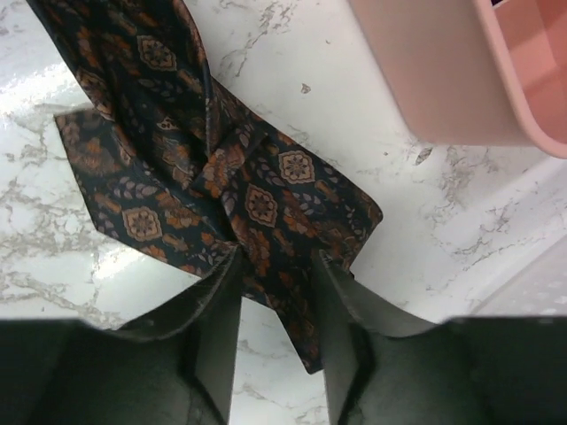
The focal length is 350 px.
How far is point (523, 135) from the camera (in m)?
0.123
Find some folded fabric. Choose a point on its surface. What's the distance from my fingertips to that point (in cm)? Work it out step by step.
Where the fingertips would meet: at (277, 261), depth: about 14.9 cm
Folded fabric: at (258, 204), depth: about 16.8 cm
Forward = object depth - fingertip depth = 16.8 - 14.9 = 1.9 cm
Right of the fingertips: about -0.9 cm
Down from the fingertips: about -2.5 cm
Total distance = sqrt(forward^2 + right^2 + down^2) = sqrt(1.9^2 + (-0.9)^2 + (-2.5)^2) = 3.3 cm
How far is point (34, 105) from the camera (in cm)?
15.7
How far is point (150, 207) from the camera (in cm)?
16.4
